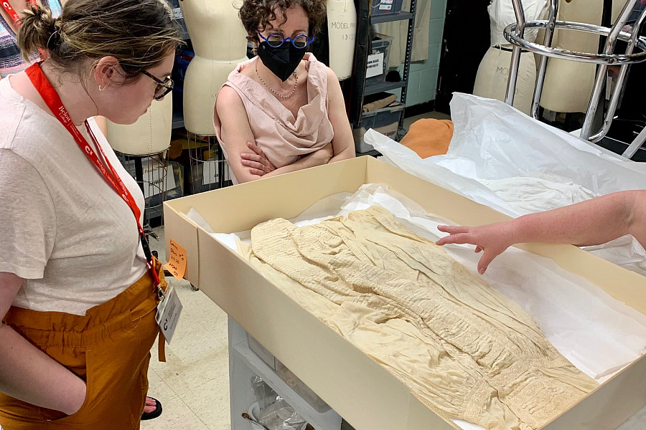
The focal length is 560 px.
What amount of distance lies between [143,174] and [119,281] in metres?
2.05

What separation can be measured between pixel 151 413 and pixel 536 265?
1437 mm

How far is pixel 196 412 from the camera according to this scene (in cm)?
205

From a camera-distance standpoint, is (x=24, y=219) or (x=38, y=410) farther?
(x=38, y=410)

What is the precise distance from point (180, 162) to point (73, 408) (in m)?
2.35

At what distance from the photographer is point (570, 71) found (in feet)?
11.5

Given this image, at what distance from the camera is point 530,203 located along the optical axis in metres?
1.65

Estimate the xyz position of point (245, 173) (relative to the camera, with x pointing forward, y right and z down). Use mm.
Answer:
(1762, -242, -130)

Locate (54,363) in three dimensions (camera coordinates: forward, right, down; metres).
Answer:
(1.05, -0.50, 0.28)

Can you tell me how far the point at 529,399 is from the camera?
101cm

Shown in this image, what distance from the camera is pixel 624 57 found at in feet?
4.49

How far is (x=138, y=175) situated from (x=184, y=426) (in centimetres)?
142

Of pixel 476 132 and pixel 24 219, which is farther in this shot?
pixel 476 132

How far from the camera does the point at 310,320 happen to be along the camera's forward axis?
97 cm

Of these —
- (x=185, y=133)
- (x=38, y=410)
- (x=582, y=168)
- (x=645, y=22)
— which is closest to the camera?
(x=38, y=410)

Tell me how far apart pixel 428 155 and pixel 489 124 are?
0.52 meters

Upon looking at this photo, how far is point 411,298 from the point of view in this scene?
123 centimetres

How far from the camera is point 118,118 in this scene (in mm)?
1051

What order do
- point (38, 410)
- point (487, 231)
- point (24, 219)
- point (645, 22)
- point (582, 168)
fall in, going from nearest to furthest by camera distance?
point (24, 219) → point (38, 410) → point (487, 231) → point (582, 168) → point (645, 22)

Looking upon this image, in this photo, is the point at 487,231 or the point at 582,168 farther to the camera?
the point at 582,168

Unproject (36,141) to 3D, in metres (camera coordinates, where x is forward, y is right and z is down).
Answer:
(0.91, -0.46, -0.12)

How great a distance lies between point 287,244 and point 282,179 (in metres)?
0.23

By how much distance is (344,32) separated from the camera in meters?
3.32
